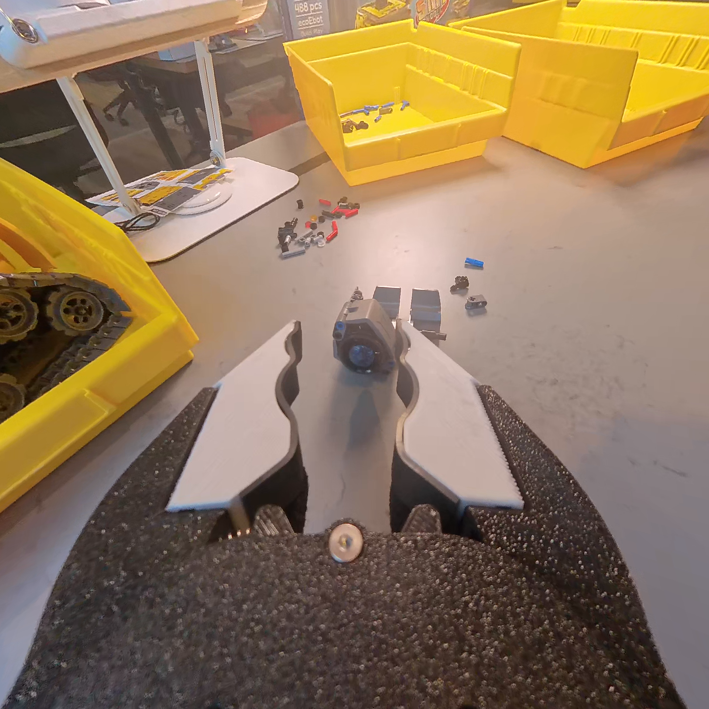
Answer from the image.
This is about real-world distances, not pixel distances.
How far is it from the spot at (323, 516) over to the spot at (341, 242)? I'd say 25.2 centimetres.
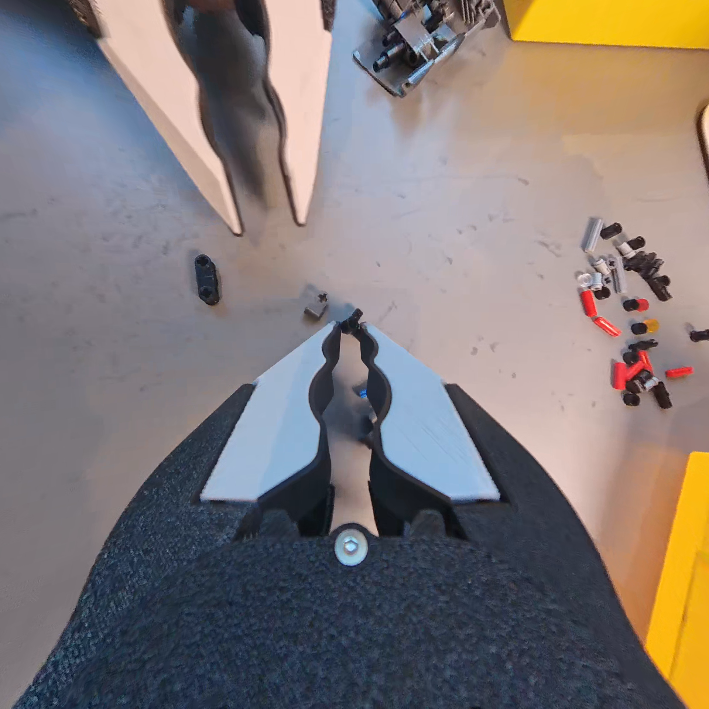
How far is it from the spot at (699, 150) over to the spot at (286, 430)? I'd say 34.2 centimetres.
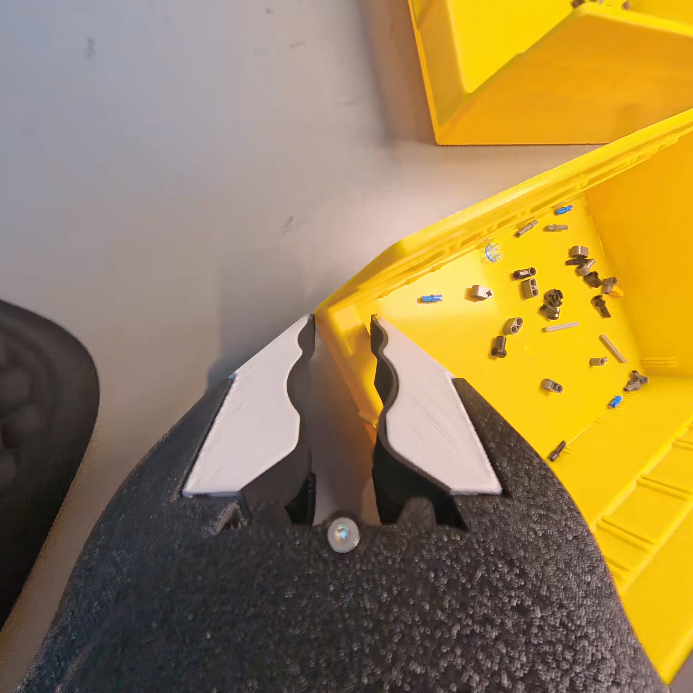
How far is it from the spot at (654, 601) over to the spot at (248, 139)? I'd say 33.0 centimetres.
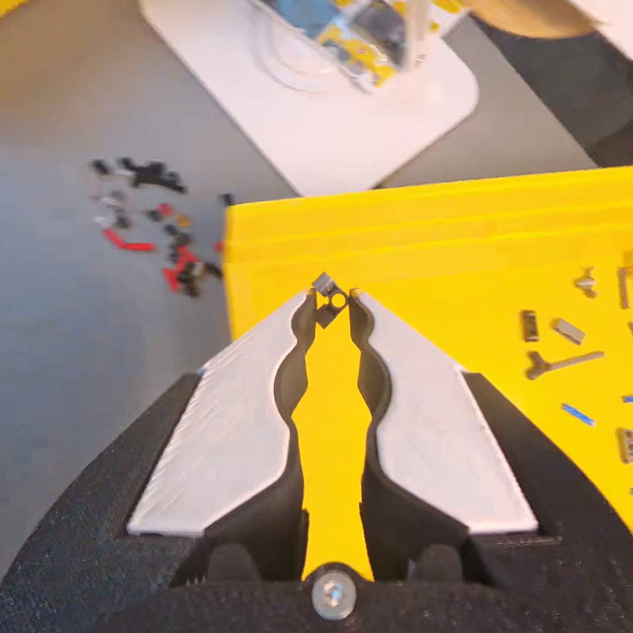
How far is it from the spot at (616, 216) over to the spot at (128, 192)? I'd say 31.1 centimetres.
